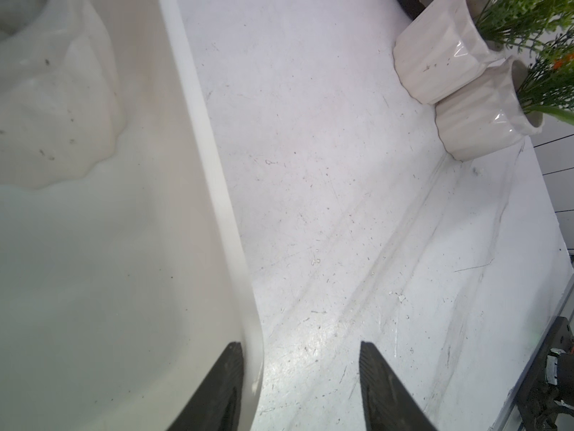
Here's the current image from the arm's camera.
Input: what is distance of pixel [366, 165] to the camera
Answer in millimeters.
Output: 239 mm
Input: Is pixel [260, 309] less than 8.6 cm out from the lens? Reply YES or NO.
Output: NO
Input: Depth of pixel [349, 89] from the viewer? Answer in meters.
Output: 0.243 m
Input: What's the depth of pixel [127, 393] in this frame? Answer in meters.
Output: 0.134 m
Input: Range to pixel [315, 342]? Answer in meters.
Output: 0.188 m
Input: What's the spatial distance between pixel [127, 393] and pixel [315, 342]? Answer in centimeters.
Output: 12.1 cm
